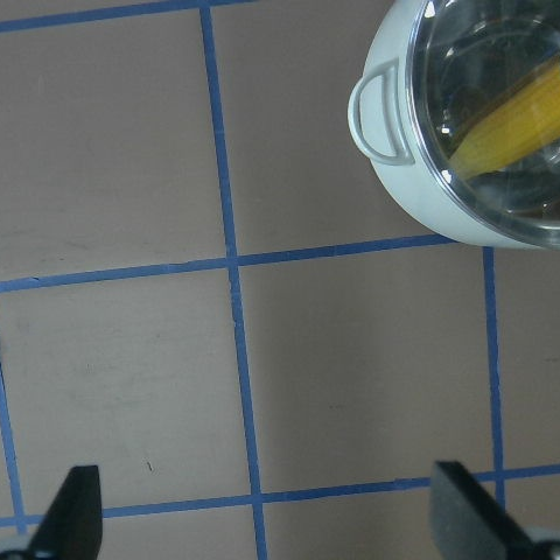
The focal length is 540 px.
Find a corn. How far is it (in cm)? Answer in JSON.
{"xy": [540, 113], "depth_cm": 40.7}
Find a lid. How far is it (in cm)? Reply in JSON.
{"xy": [497, 78], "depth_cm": 45.6}
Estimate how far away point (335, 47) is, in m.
0.491
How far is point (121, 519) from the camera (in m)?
0.543
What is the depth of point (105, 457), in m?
0.536
